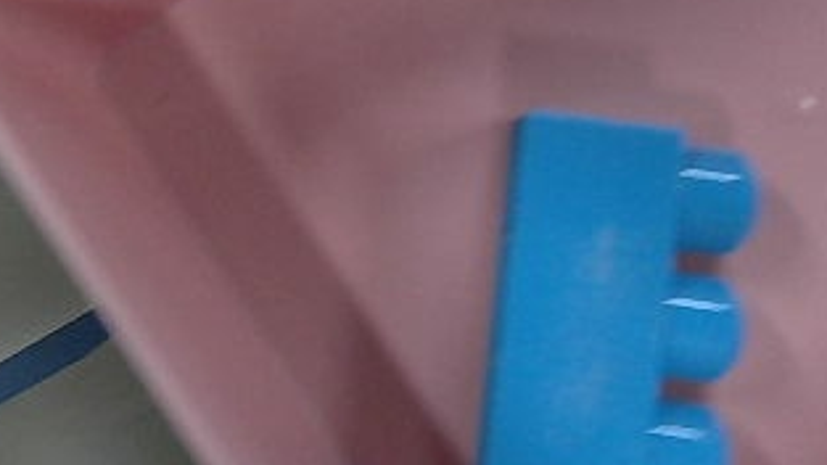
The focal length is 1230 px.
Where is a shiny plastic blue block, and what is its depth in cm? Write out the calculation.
Pixel: (585, 347)
Edge pixels: (495, 306), (742, 334)
Size in the image = √((742 - 495)² + (334 - 306)²) = 249 px
Actual size ≈ 6.0 cm
Distance = focal length × actual size / size in the image = 1230 × 6.0 / 249 = 29.6 cm
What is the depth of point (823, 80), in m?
0.319
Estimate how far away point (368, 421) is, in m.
0.331
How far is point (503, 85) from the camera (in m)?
0.327
